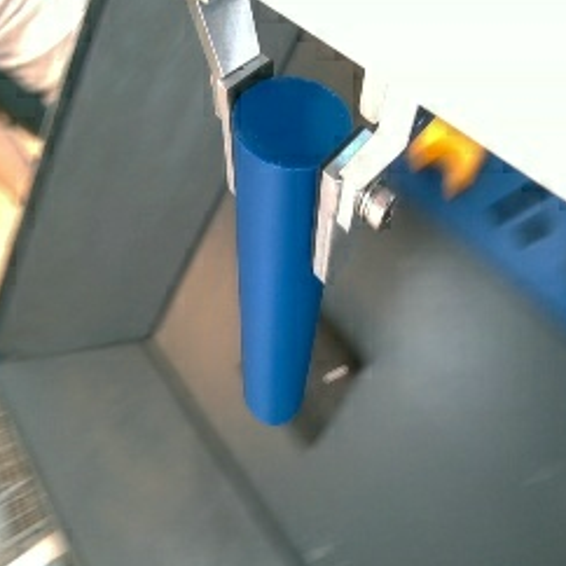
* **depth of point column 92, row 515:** 478 mm.
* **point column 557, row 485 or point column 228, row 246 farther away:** Point column 228, row 246.
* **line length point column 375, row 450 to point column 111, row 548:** 354 mm.
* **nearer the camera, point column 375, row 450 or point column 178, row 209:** Point column 375, row 450.
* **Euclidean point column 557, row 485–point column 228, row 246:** 430 mm.
